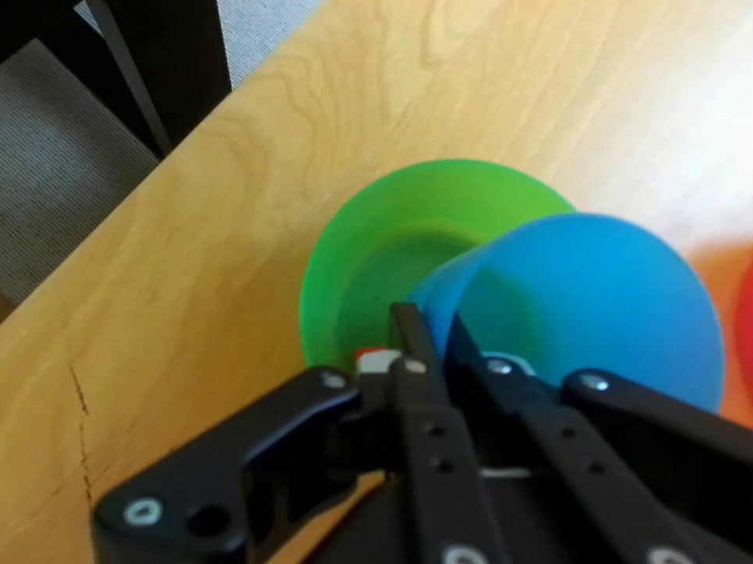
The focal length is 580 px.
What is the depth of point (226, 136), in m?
0.264
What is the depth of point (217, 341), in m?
0.248
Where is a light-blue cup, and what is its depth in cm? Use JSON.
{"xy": [575, 296], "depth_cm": 19.0}
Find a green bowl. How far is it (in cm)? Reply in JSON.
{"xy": [442, 204], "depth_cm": 23.9}
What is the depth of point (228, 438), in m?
0.101
